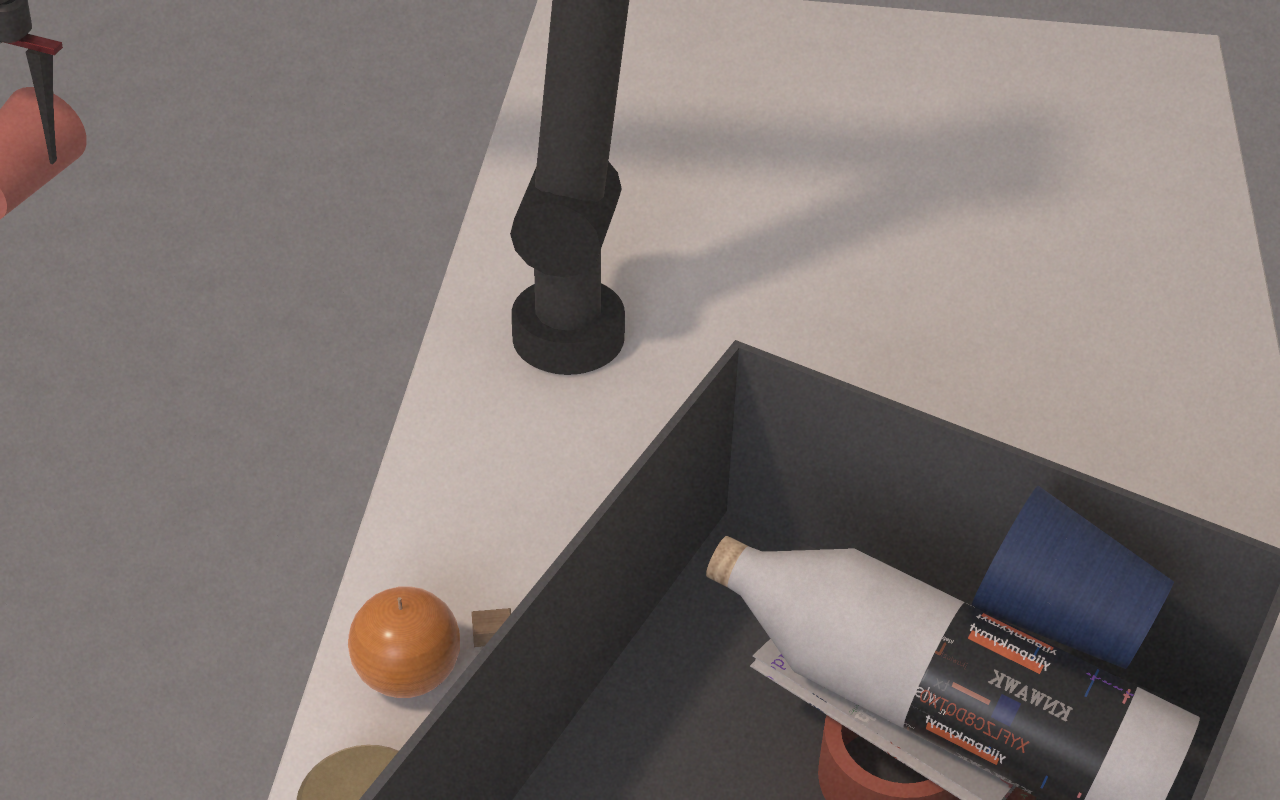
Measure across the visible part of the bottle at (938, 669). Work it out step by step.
Physical span ≈ 31.2 cm
Edge pixels: (711, 558), (1172, 783)
Span in pixels = sqrt((1172 - 711)^2 + (783 - 558)^2) = 513 px
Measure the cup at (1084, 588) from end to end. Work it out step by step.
Physical span ≈ 10.1 cm
Edge pixels: (1002, 544), (1151, 625)
Span in pixels = sqrt((1151 - 1002)^2 + (625 - 544)^2) = 170 px
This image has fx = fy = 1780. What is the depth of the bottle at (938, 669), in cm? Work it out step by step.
Distance = focal length * physical span / span in pixels = 1780 * 31.2 / 513 = 108.3 cm
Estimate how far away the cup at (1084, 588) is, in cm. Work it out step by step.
Distance = focal length * physical span / span in pixels = 1780 * 10.1 / 170 = 105.8 cm
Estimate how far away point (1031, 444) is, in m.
1.43
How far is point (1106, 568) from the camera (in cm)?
109.0
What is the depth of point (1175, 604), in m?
1.19
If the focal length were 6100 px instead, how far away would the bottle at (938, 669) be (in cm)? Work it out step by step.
Distance = focal length * physical span / span in pixels = 6100 * 31.2 / 513 = 371.0 cm
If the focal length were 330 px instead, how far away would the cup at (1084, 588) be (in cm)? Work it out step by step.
Distance = focal length * physical span / span in pixels = 330 * 10.1 / 170 = 19.6 cm
